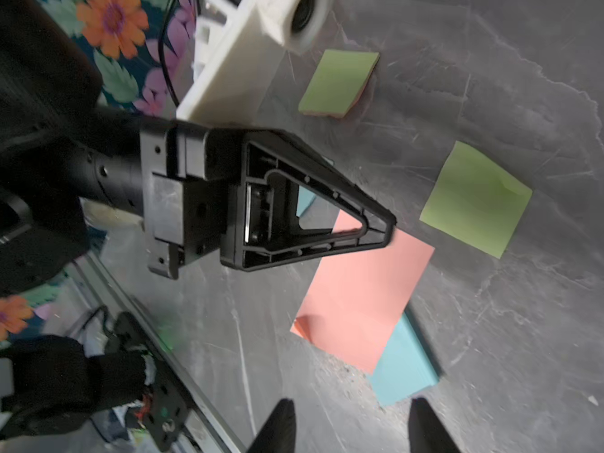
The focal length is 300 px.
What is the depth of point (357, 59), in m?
0.341
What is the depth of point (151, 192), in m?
0.127
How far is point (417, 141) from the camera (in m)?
0.293
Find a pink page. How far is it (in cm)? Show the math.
Pixel: (363, 284)
Opposite edges: (328, 352), (381, 249)
Span in pixels = √((381 − 328)² + (352 − 249)²) = 116 px
Physical span ≈ 6.7 cm
Distance = focal length × physical span / span in pixels = 300 × 6.7 / 116 = 17.3 cm
